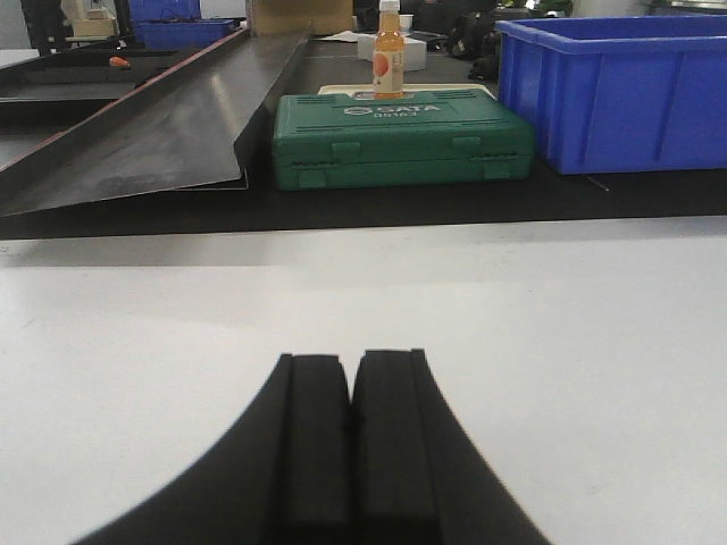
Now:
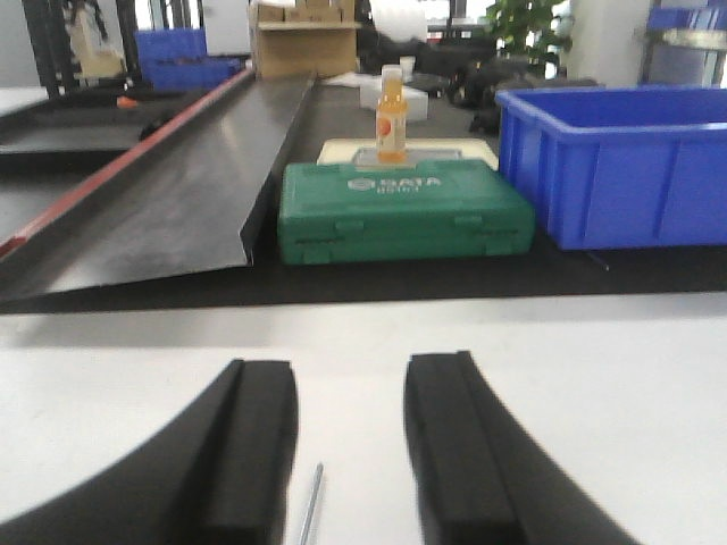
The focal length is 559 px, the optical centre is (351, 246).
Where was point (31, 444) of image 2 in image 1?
[23, 348]
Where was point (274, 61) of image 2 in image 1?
[268, 17]
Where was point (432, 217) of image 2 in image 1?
[429, 139]
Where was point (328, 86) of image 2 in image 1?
[324, 41]
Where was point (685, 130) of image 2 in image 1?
[689, 43]
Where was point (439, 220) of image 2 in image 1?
[436, 142]
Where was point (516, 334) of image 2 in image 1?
[514, 251]
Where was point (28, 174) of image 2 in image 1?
[20, 125]
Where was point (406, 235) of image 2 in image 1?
[403, 158]
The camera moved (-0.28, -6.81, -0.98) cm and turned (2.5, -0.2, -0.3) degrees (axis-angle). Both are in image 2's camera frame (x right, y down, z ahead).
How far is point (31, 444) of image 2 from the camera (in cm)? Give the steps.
Same point in image 1: (23, 348)
Lens distortion: small
Corrected for the turn = (23, 348) rotated by (-2.5, 0.2, 0.3) degrees = (22, 371)
Shift in y = 371 - 444 = -73 px
Pixels from centre = 371 - 246 = 125 px
Depth = (focal length * move down - pixels from centre * move ahead) / shift = (559 * (-6.81) - 125 * (-0.98)) / (-73) = (-3806.79 - (-122.5)) / (-73) = -3684.29 / (-73) = 50.5 cm
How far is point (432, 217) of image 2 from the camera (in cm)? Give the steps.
Same point in image 1: (429, 139)
Lens distortion: small
Corrected for the turn = (429, 139) rotated by (-2.5, 0.2, 0.3) degrees = (431, 164)
Shift in y = 164 - 217 = -53 px
Pixels from centre = 164 - 246 = -82 px
Depth = (focal length * move down - pixels from centre * move ahead) / shift = (559 * (-6.81) - (-82) * (-0.98)) / (-53) = (-3806.79 - 80.36) / (-53) = -3887.15 / (-53) = 73.3 cm
